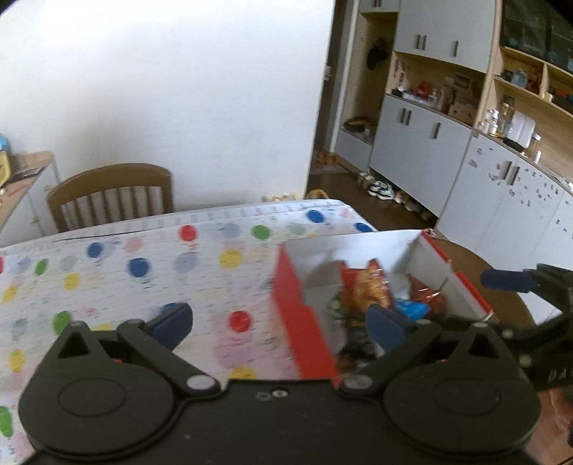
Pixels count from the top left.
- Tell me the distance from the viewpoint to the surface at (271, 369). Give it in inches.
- Roughly 12.8 inches from the viewpoint.
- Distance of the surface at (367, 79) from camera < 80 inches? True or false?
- false
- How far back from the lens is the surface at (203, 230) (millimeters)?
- Maybe 545 millimeters.
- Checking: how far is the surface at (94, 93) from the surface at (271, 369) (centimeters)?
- Estimated: 115.3 centimeters.
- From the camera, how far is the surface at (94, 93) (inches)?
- Around 29.5 inches.
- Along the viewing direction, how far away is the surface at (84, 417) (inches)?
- Looks like 1.4 inches.
